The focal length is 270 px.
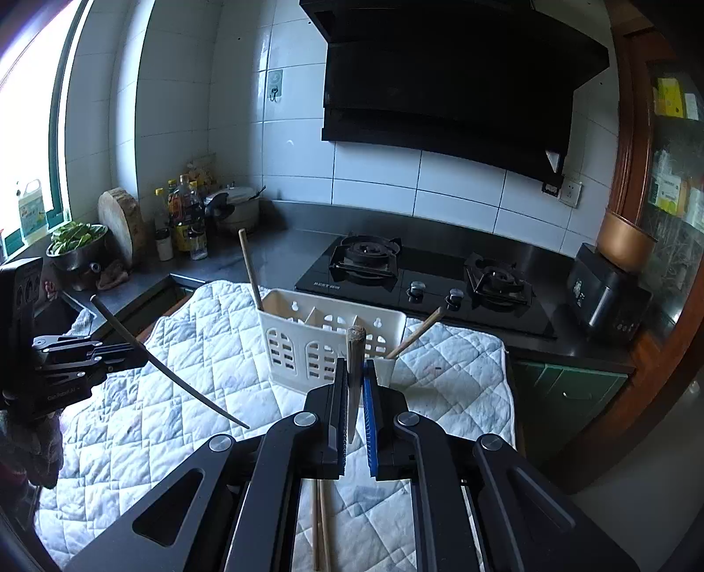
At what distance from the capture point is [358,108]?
2.484 ft

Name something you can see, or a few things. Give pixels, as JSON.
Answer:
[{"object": "gas stove", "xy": [423, 281]}]

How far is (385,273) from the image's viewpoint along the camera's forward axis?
796mm

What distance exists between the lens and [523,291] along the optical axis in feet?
2.359

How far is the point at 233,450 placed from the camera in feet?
0.208

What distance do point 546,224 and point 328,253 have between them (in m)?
0.871

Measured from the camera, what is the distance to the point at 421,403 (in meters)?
0.399

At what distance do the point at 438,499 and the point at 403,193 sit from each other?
1.041 meters

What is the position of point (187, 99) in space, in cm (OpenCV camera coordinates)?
(-72.0, -88.2, 78.1)

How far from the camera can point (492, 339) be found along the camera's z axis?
21.11 inches

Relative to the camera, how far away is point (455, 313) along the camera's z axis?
661mm

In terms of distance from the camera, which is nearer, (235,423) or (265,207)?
(235,423)

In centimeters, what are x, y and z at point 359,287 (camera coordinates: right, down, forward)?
(2.4, -3.4, 74.0)

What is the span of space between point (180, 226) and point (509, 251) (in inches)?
48.63

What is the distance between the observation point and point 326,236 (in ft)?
3.473

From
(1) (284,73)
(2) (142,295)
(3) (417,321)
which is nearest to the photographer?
(3) (417,321)

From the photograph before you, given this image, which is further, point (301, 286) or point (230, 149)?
point (230, 149)

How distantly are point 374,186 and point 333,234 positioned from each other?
0.255m
